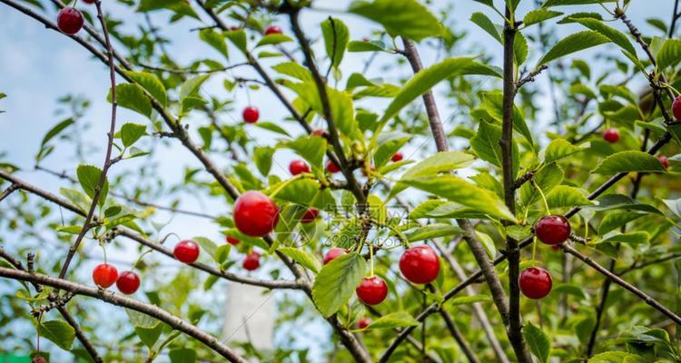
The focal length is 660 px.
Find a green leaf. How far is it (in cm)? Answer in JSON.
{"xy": [433, 80], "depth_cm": 28.5}
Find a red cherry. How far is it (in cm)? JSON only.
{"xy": [255, 214], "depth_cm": 28.7}
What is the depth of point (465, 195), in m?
0.259
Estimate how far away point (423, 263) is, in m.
0.349
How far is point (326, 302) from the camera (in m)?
0.321
